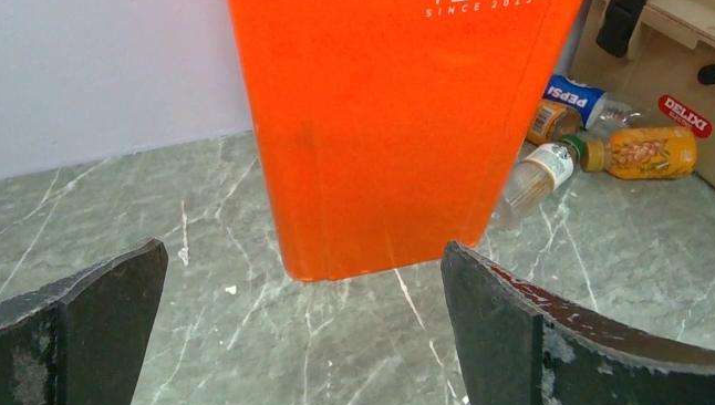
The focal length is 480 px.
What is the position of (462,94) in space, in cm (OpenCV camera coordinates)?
(8.0, -8.3, 37.4)

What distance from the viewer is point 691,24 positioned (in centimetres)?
56.5

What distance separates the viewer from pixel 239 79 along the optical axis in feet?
2.11

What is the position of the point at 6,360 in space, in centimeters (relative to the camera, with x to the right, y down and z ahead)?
(-5.5, 2.5, 7.0)

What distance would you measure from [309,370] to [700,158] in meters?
0.55

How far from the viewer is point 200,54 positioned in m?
0.61

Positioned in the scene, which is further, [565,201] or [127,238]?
[565,201]

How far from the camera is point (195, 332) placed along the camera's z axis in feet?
1.57

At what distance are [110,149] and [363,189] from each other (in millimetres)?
430

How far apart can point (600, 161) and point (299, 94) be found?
17.91 inches

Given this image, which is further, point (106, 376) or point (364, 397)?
point (364, 397)

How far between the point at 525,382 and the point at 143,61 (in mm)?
622

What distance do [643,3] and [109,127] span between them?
0.71 m

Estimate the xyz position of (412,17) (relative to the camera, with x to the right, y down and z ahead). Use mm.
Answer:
(35, -120, 309)

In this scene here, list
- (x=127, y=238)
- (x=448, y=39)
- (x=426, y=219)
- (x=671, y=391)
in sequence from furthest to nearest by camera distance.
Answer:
1. (x=127, y=238)
2. (x=426, y=219)
3. (x=448, y=39)
4. (x=671, y=391)

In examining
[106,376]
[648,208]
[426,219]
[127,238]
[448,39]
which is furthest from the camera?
[648,208]

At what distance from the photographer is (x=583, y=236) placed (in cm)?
57.8

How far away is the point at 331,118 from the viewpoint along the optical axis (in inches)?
14.03

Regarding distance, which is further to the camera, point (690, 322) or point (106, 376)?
point (690, 322)

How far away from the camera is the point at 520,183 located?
1.855ft

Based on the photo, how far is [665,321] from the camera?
0.51 meters

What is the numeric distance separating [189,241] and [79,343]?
0.48 meters

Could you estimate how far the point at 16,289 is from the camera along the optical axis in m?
0.50
